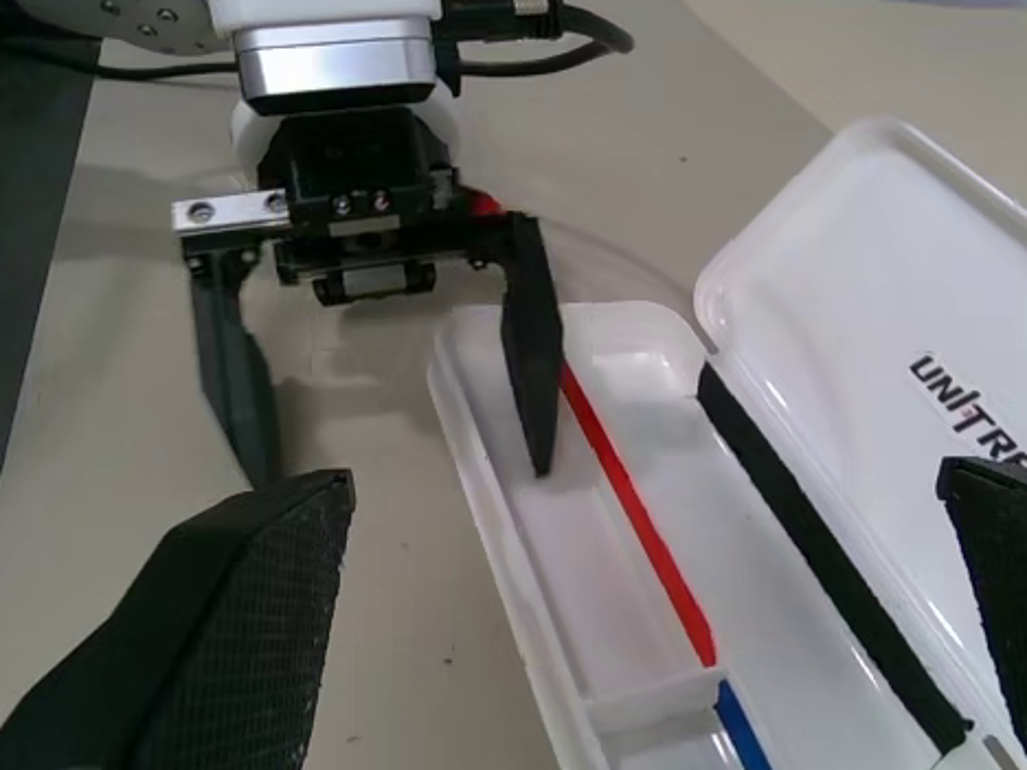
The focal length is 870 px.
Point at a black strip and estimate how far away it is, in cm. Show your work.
Location: (775, 481)
Opposite edges: (700, 384), (960, 745)
Size in the image = √((960 − 700)² + (745 − 384)²) = 445 px
Actual size ≈ 13.1 cm
Distance = focal length × actual size ÷ size in the image = 870 × 13.1 ÷ 445 = 25.6 cm
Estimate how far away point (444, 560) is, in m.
0.22
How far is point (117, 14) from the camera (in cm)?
24.8
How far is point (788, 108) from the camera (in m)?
0.51
